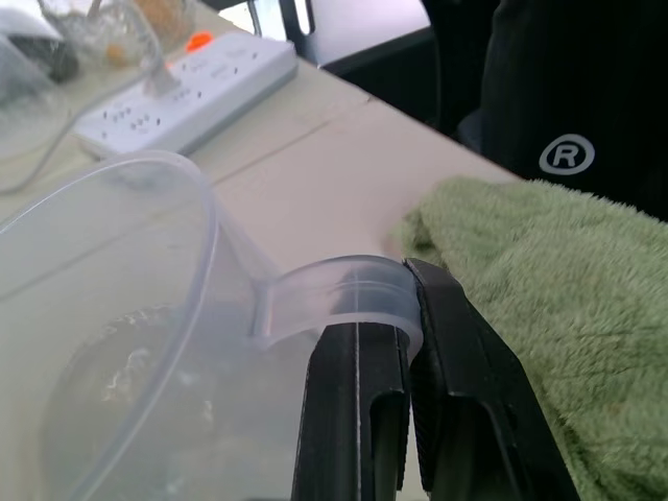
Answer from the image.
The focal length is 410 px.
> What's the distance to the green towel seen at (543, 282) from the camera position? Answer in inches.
about 6.0 in
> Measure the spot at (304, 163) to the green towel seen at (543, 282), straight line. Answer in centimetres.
about 19.6 cm
